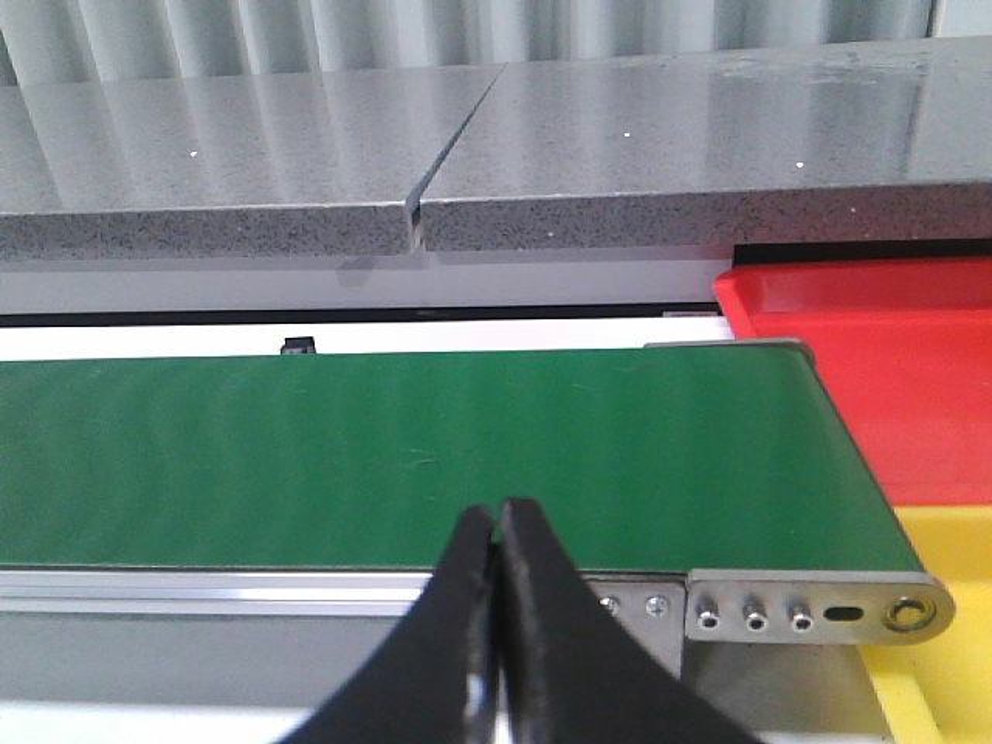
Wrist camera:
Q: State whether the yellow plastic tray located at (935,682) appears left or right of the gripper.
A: Right
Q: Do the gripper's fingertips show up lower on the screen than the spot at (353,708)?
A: No
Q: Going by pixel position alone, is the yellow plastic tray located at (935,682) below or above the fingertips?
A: Below
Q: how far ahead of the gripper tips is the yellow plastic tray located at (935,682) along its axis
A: ~127 mm
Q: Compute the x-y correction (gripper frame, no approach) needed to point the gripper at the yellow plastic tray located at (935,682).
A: Right 161 mm and down 143 mm
